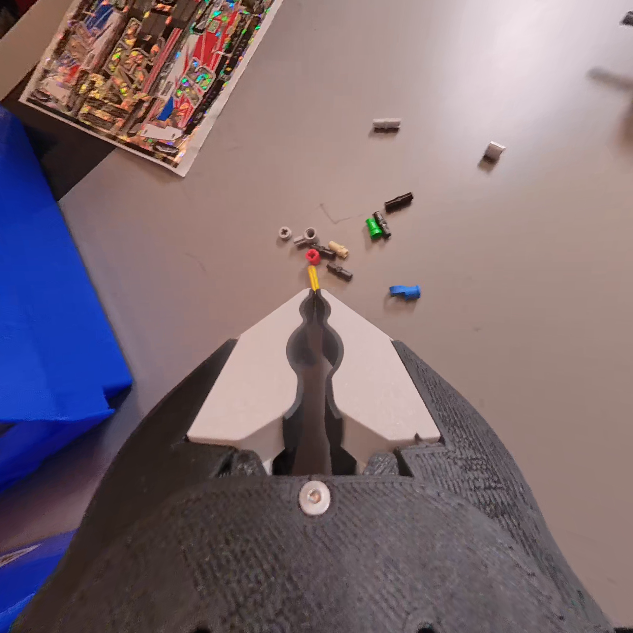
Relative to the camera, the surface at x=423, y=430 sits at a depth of 67 mm.
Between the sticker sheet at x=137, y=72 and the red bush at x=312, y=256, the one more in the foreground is the red bush.
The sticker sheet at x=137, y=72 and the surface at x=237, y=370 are 276 mm apart.
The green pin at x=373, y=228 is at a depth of 152 mm.
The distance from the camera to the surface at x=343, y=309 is 114 mm.
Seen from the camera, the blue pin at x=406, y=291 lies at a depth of 142 mm.
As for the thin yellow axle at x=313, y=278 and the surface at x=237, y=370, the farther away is the thin yellow axle at x=313, y=278.
